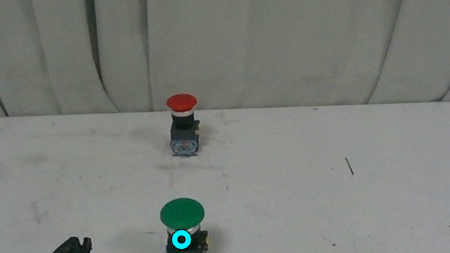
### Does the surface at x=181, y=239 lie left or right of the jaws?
Left

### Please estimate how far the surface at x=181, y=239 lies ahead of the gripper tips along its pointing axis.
Approximately 22.1cm

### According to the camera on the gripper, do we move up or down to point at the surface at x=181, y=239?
Down

